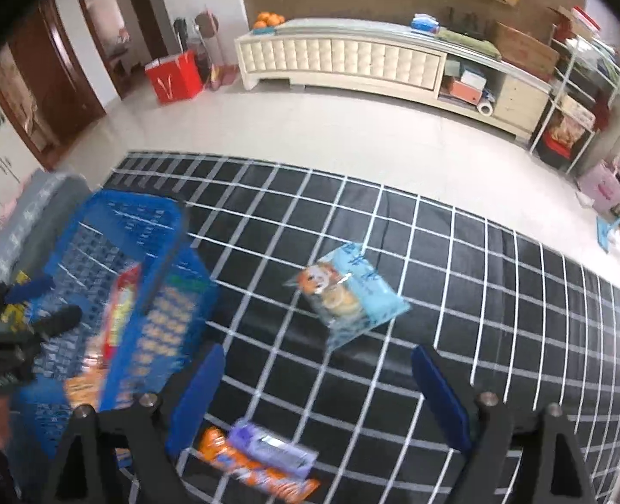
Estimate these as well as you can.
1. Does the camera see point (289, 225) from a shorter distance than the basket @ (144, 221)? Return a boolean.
false
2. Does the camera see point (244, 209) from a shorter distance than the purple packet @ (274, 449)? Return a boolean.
false
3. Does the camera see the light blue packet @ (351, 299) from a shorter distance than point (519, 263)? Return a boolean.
true
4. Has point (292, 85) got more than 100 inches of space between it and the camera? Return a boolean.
false
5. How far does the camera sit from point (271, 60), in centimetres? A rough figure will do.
about 123 centimetres
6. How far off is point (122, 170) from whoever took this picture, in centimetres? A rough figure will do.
about 45 centimetres
